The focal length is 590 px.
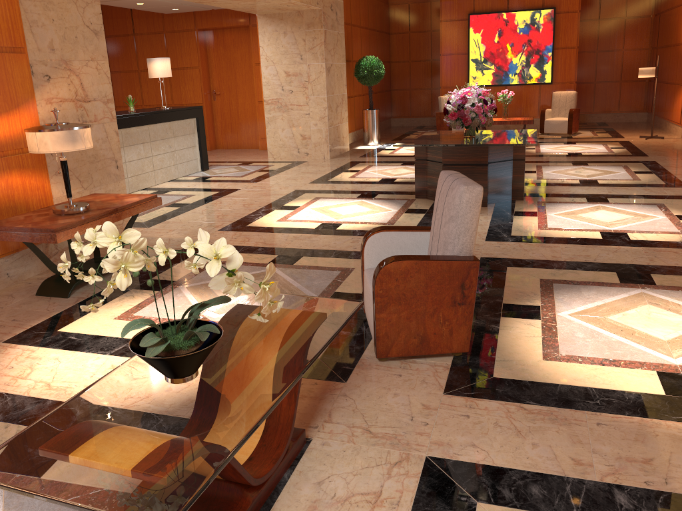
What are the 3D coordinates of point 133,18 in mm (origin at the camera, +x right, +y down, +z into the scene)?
(-4688, -4832, 13335)

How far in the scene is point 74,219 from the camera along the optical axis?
4390 mm

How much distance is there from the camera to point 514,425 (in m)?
2.64

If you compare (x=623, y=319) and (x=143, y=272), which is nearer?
(x=623, y=319)

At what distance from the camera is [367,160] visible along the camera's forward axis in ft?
36.3

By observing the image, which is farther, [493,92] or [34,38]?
[493,92]

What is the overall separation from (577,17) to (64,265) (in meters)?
14.2

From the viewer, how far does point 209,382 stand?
214cm

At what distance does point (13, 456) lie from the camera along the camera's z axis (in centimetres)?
176

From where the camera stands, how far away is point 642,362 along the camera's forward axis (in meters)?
3.14

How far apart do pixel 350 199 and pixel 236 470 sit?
5.72 meters

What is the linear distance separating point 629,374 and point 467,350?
816 millimetres

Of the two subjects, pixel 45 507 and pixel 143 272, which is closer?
pixel 45 507

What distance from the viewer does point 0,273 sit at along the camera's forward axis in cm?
476

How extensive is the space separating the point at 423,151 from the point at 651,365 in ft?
15.0

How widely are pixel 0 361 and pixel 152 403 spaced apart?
2.03 m

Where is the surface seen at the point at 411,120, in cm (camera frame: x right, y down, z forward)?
(212, -333, 1766)

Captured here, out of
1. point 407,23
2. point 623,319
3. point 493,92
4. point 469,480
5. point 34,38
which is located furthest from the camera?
point 407,23

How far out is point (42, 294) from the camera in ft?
15.0

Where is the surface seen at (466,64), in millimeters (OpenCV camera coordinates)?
(3122, -4158, 14676)

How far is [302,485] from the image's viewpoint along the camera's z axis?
2.32 m

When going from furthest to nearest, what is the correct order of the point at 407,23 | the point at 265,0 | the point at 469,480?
the point at 407,23 > the point at 265,0 > the point at 469,480

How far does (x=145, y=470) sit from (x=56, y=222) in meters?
3.13
